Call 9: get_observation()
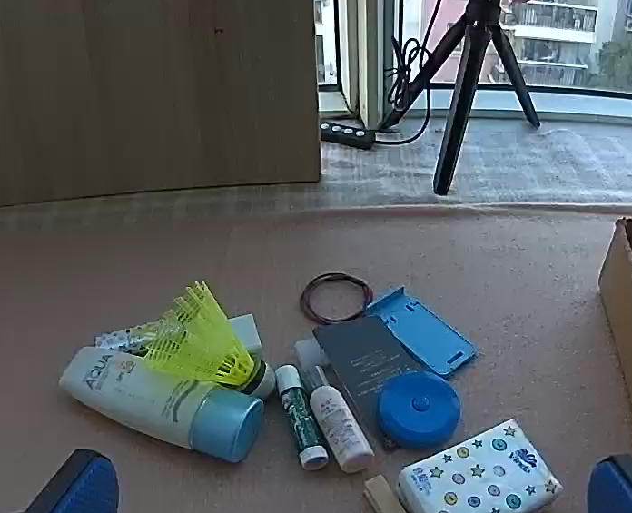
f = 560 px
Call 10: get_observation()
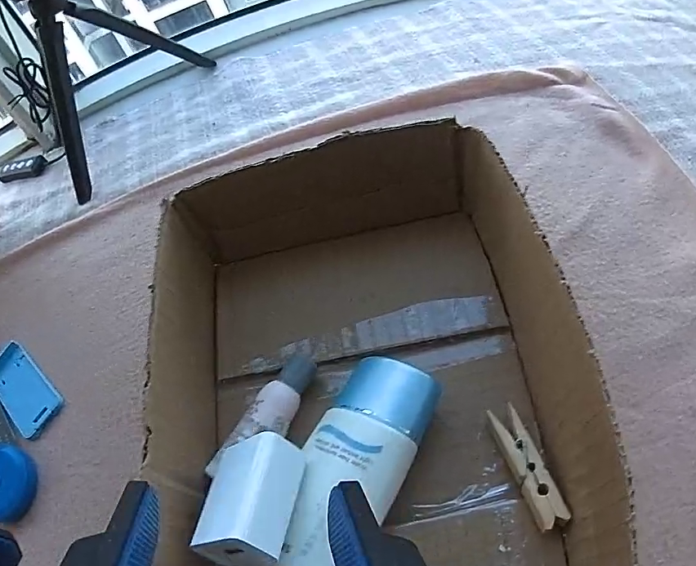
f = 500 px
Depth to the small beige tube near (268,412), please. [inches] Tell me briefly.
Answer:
About 8.5 inches.
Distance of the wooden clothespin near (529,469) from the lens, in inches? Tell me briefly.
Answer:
7.6 inches, roughly.
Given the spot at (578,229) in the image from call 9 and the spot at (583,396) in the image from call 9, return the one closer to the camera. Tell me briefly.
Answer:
The spot at (583,396) in the image from call 9, I think.
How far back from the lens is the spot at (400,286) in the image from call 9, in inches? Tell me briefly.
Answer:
16.3 inches.
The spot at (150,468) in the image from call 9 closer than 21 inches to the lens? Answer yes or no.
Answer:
yes
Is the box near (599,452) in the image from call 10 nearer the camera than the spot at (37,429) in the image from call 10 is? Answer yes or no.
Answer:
yes
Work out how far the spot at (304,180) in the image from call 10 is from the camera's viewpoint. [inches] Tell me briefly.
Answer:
It's about 10.3 inches away.
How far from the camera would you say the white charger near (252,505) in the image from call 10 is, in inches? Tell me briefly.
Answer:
It's about 6.7 inches away.
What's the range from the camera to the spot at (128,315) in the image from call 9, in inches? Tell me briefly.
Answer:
The camera is 16.2 inches from the spot at (128,315) in the image from call 9.
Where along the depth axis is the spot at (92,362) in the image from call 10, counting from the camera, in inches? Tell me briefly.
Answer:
About 11.0 inches from the camera.
